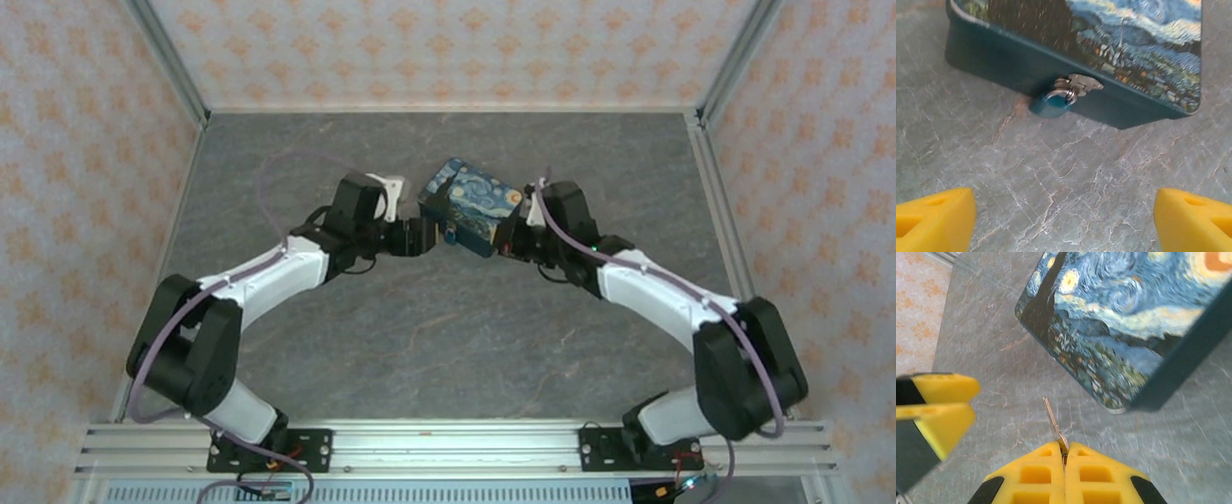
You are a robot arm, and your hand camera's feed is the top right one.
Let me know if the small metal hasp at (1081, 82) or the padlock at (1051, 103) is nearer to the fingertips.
small metal hasp

